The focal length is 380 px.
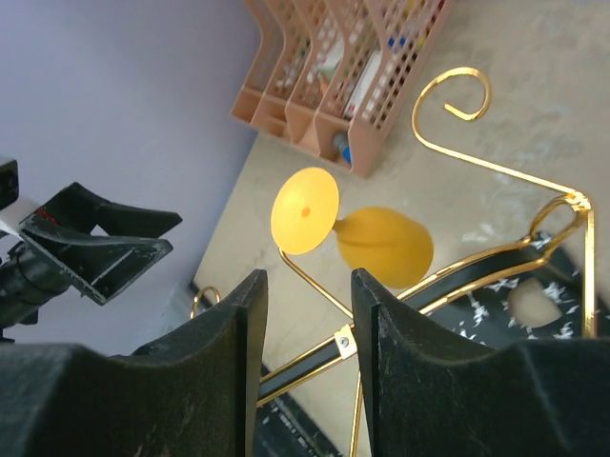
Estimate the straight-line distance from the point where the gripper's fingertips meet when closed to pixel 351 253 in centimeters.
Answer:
21.3

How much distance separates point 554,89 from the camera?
0.464m

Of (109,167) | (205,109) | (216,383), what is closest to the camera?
(216,383)

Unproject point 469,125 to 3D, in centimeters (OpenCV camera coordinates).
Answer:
(22.4, -15.4, 52.8)

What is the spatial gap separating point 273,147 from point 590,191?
1.871ft

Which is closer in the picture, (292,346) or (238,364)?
(238,364)

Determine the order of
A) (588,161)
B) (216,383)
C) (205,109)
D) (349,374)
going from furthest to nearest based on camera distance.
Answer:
1. (205,109)
2. (349,374)
3. (588,161)
4. (216,383)

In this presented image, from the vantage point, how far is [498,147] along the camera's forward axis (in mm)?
496

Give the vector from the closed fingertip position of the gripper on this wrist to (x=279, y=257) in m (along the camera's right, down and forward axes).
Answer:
(-0.060, 0.030, 0.576)

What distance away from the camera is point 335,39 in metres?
0.653

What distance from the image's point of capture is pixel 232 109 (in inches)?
30.34

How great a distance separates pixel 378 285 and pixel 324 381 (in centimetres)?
53.0

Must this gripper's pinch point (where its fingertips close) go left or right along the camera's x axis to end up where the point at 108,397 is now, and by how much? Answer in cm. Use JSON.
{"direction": "left", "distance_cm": 2.0}

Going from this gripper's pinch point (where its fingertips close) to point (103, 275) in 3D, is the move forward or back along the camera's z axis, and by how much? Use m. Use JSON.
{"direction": "forward", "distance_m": 0.200}

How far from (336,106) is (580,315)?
1.480 ft

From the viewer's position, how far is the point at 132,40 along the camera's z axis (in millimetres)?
658

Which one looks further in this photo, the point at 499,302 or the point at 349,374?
the point at 349,374

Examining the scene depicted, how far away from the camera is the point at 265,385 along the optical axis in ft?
1.008

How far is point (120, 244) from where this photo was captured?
34.7 centimetres

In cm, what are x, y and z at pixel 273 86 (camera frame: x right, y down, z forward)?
(-7.4, -28.3, 71.7)

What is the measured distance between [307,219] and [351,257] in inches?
3.05

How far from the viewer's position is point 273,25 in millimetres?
737

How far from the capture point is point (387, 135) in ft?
2.011

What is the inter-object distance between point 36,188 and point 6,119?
0.120 metres

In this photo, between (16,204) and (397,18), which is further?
(397,18)

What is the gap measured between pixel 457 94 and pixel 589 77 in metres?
0.159

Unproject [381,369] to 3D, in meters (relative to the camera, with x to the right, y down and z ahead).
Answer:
(0.016, 0.031, 0.084)
